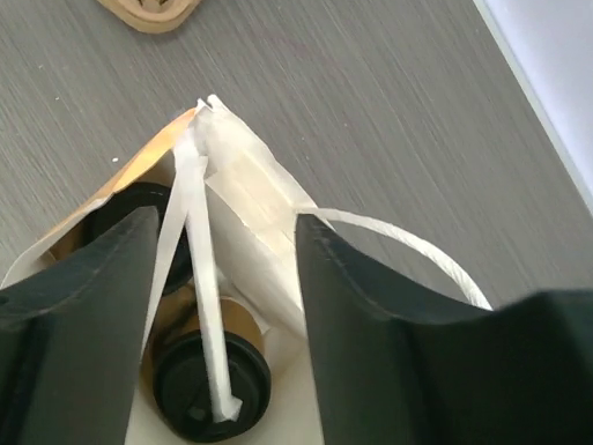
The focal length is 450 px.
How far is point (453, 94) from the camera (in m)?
0.573
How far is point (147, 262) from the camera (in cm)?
12.6
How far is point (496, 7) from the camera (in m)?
0.612
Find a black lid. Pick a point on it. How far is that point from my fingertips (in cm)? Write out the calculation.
Where the fingertips would meet: at (224, 222), depth ≈ 14.9 cm
Black lid: at (180, 376), depth ≈ 32.3 cm
Ahead = object depth − fingertip depth = 32.3 − 14.9 = 17.4 cm
Right of the fingertips ≈ -3.5 cm
Down from the fingertips ≈ 13.2 cm
Total distance = √(ahead² + right² + down²) = √(17.4² + (-3.5)² + 13.2²) = 22.1 cm
